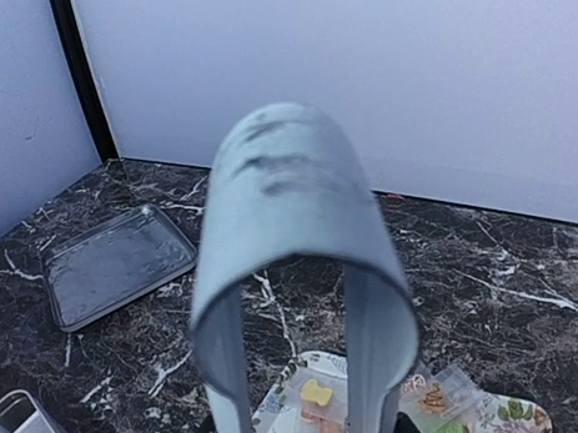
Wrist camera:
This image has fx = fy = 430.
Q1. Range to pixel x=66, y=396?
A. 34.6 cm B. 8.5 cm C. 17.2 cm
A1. A

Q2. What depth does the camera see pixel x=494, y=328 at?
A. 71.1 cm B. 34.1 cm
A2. B

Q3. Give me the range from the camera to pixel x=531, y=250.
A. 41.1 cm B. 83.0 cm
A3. A

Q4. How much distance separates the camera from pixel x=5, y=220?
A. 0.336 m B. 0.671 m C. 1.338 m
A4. B

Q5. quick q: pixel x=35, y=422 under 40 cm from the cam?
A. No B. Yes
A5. B

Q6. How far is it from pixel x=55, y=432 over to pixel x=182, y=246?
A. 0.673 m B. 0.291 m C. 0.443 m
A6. B

